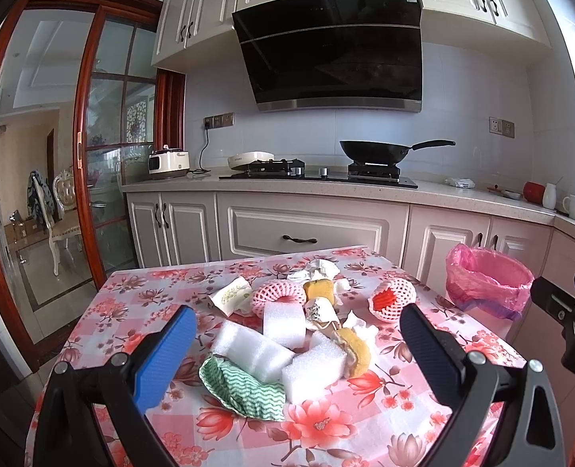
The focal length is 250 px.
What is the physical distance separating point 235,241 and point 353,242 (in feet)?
1.60

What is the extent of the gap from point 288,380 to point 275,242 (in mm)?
706

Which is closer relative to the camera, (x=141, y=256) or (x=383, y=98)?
(x=383, y=98)

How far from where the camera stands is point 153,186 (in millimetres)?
1123

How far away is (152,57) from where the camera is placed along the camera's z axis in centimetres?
118.5

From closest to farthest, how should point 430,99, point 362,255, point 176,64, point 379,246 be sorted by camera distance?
point 362,255, point 379,246, point 430,99, point 176,64

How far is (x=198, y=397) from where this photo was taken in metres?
0.26

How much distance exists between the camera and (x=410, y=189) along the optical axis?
2.265 feet

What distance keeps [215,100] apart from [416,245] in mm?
1562

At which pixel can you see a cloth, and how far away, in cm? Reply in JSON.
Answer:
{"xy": [248, 386], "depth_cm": 24.7}

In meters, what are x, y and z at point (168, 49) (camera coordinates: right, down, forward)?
(-0.792, -1.203, 1.122)

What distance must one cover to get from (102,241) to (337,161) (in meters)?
1.61

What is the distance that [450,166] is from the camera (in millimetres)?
1062

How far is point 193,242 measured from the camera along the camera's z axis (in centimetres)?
113.1

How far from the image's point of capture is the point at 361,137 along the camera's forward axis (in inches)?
47.87

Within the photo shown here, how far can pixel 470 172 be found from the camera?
1020mm

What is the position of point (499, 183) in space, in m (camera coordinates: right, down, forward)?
(1.160, -0.283, 0.953)

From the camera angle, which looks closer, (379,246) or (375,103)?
(379,246)
